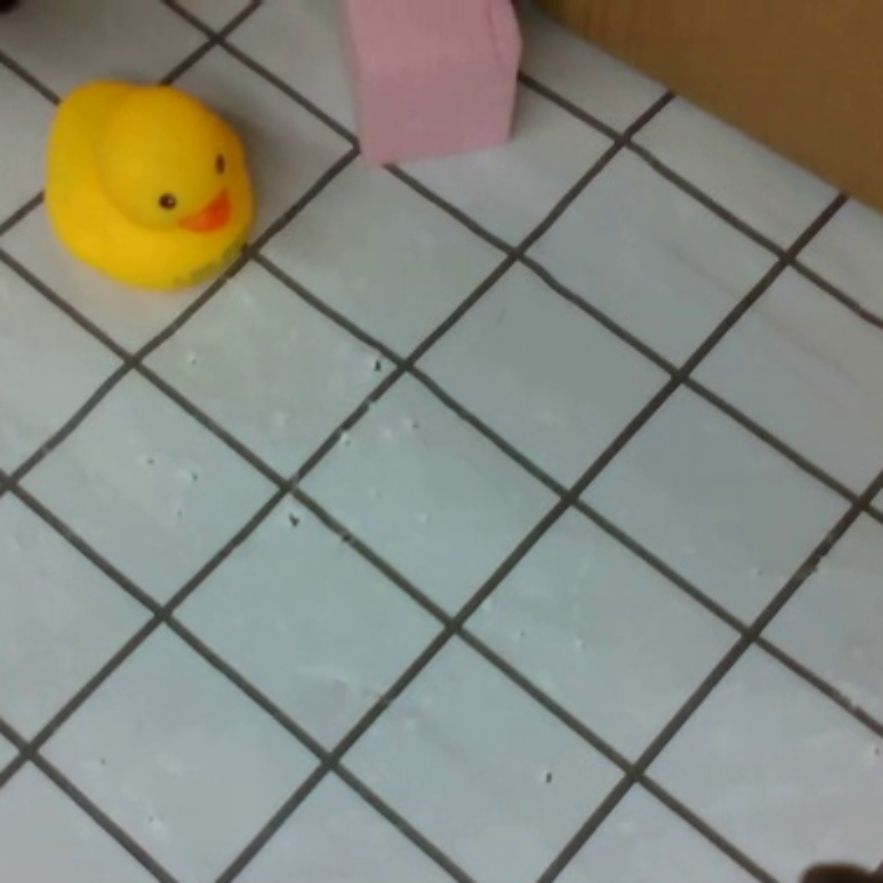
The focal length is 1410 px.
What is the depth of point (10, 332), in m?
0.327
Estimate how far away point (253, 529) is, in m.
0.309
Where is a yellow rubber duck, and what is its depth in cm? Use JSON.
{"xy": [150, 204], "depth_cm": 30.1}
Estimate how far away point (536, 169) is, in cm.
33.9
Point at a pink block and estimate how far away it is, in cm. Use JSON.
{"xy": [435, 64], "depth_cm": 30.9}
